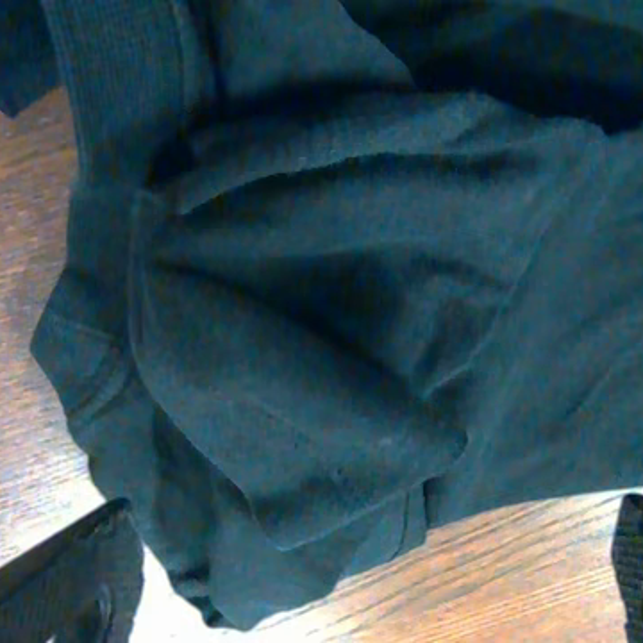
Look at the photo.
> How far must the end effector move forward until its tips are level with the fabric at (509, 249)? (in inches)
It's 2.8 inches.
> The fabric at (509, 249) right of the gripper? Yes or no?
Yes
